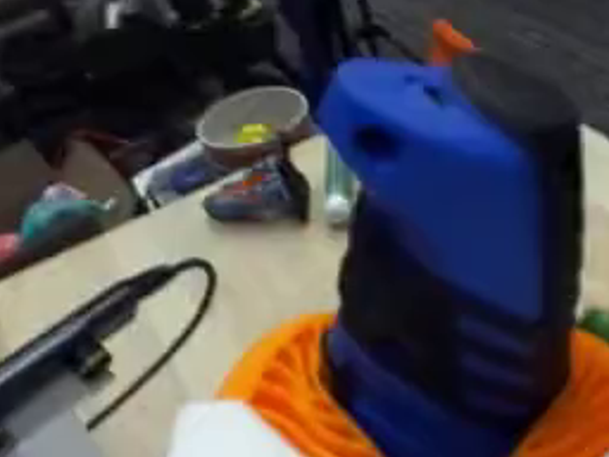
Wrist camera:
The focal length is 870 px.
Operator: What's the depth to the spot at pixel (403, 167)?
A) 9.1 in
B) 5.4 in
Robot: B
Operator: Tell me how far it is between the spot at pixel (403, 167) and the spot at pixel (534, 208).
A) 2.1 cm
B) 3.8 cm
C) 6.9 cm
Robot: A
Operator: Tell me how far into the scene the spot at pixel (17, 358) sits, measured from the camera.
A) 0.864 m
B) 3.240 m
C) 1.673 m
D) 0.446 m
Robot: D
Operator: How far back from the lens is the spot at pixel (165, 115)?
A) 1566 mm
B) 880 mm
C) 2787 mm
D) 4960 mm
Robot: C
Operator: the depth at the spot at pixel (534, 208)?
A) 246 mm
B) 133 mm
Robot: B
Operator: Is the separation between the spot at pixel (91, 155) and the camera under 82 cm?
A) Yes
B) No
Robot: B
